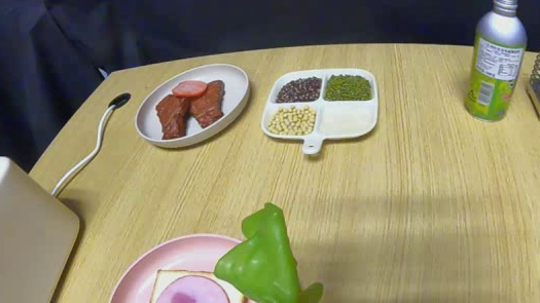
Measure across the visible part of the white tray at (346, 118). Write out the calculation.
True size: about 16.3 cm
Edge pixels: (264, 113), (378, 109)
Size in the image = sqrt((378 - 264)^2 + (113 - 109)^2) = 114 px
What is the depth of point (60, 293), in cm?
36.1
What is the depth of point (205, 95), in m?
0.55
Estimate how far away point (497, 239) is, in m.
0.29
